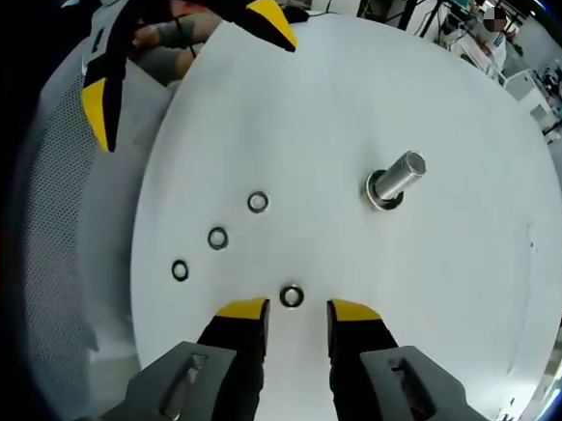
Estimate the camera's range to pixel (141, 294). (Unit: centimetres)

~15.0 centimetres

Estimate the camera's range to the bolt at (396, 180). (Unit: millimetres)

~120 millimetres

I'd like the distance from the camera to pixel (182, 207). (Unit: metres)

~0.170 metres

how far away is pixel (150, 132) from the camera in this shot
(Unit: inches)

~7.6 inches

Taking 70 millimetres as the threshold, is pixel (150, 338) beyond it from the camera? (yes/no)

Yes

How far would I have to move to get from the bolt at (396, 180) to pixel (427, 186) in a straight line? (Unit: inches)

~3.3 inches

